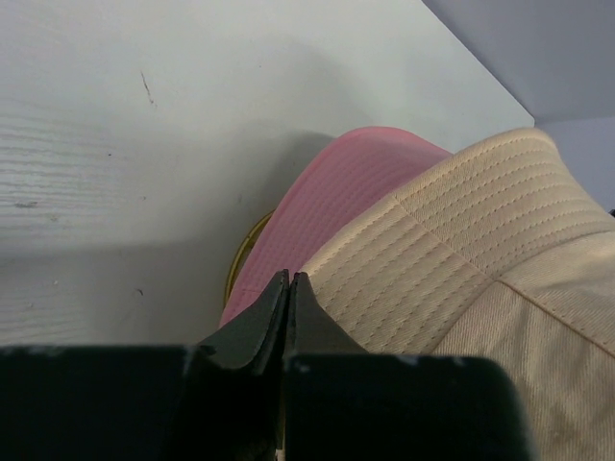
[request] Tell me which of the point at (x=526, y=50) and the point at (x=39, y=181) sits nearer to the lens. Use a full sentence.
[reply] The nearer to the camera, of the point at (x=526, y=50) and the point at (x=39, y=181), is the point at (x=39, y=181).
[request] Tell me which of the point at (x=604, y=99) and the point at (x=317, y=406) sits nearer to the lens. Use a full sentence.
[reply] The nearer to the camera, of the point at (x=604, y=99) and the point at (x=317, y=406), is the point at (x=317, y=406).
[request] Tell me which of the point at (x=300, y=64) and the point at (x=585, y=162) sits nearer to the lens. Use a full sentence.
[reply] The nearer to the camera, of the point at (x=300, y=64) and the point at (x=585, y=162), is the point at (x=300, y=64).
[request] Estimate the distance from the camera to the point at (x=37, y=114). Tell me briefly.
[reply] The point at (x=37, y=114) is at a depth of 17.2 cm.
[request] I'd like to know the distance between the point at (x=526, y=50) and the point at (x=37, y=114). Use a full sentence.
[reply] The point at (x=526, y=50) and the point at (x=37, y=114) sit about 63.6 cm from each other.
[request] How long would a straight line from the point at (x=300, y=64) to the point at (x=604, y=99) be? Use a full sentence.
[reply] The point at (x=300, y=64) and the point at (x=604, y=99) are 76.6 cm apart.
